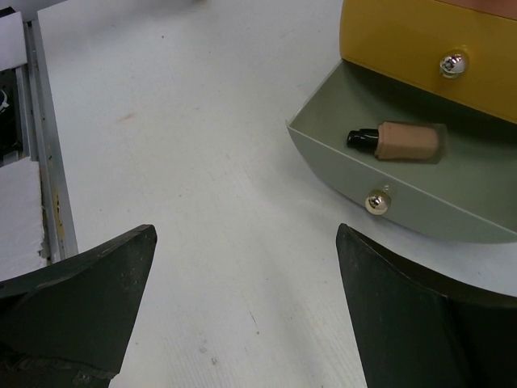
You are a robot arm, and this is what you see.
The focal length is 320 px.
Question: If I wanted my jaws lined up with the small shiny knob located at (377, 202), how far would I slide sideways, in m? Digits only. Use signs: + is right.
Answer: 0.115

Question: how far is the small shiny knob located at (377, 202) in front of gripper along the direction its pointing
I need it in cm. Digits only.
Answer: 10.0

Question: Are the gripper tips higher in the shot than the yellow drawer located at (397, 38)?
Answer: no

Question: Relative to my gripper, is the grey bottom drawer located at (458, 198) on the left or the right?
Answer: right

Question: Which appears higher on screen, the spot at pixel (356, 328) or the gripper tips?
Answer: the gripper tips

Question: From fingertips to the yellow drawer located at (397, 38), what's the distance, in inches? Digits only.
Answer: 9.7

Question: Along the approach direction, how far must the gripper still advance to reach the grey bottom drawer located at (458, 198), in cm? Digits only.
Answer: 12.3

